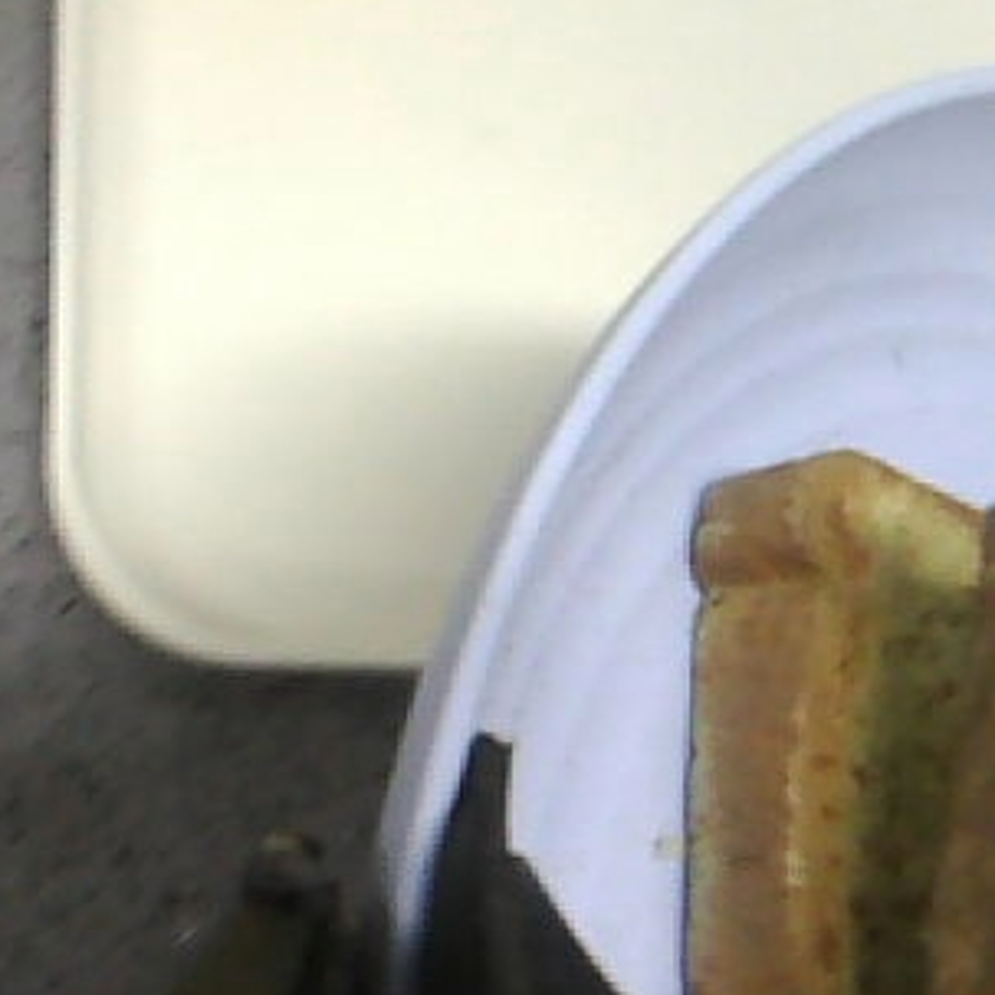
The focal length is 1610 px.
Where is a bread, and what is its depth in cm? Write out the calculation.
Position in the image: (835, 566)
Edge pixels: (691, 814), (933, 843)
Size in pixels = √((933 − 691)² + (843 − 814)²) = 244 px
Actual size ≈ 2.6 cm
Distance = focal length × actual size / size in pixels = 1610 × 2.6 / 244 = 17.2 cm
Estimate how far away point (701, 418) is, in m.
0.182
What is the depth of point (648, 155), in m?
0.347
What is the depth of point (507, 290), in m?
0.321
